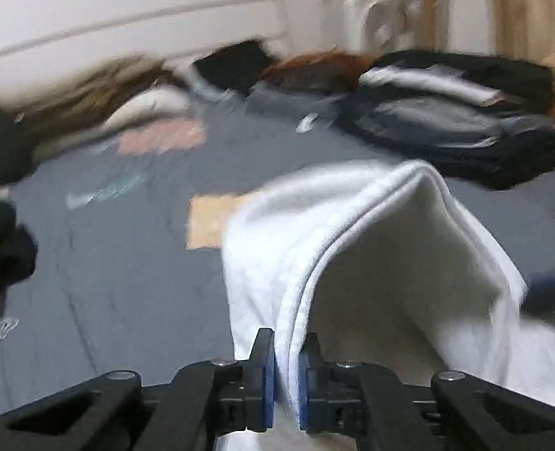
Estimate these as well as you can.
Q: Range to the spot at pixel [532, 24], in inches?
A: About 53.6 in
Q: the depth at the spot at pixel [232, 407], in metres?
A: About 0.099 m
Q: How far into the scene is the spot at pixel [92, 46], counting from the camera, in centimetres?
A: About 136.5 cm
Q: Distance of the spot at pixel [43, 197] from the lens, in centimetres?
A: About 62.5 cm
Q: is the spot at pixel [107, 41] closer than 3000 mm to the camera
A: Yes
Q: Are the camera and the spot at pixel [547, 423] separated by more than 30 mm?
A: Yes
